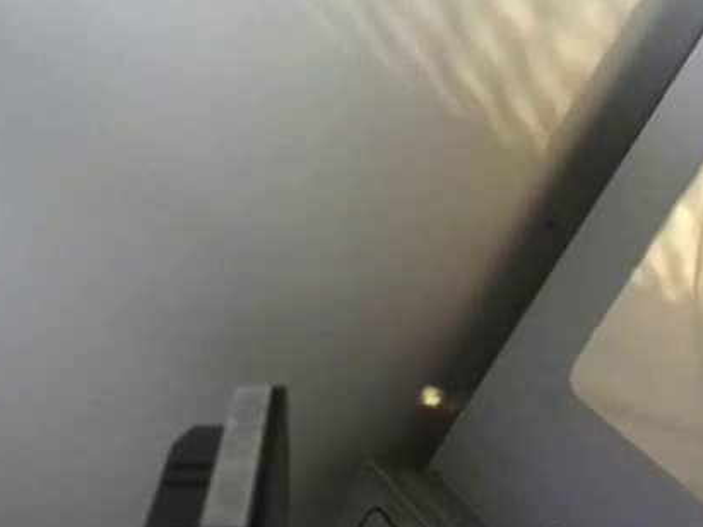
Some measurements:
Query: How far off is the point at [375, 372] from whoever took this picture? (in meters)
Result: around 0.385 m
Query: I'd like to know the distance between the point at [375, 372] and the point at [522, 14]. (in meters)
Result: around 0.124 m
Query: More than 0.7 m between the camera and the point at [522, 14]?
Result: no
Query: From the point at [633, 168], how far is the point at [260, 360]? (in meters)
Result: around 0.133 m
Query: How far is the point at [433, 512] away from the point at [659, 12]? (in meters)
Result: around 0.175 m
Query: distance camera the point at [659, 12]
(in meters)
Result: around 0.376 m
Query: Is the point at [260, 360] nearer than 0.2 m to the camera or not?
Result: no
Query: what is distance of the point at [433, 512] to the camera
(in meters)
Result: around 0.364 m
